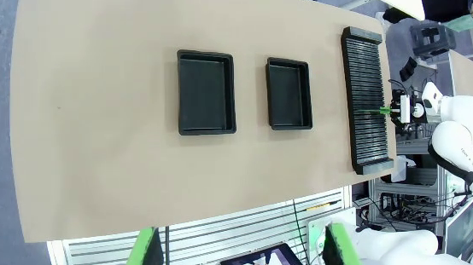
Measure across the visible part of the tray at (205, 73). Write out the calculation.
Actual size ≈ 12.8 cm
Edges: (180, 92), (233, 92)
Size in the image = 233 - 180 = 53 px
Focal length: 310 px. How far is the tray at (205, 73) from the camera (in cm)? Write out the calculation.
Depth = focal length · actual size / size in the image = 310 · 12.8 / 53 = 74.9 cm
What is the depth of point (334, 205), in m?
1.097
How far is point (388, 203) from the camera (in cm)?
214.8
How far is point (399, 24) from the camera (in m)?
2.702
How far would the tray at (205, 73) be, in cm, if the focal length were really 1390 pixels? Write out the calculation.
Depth = focal length · actual size / size in the image = 1390 · 12.8 / 53 = 335.7 cm
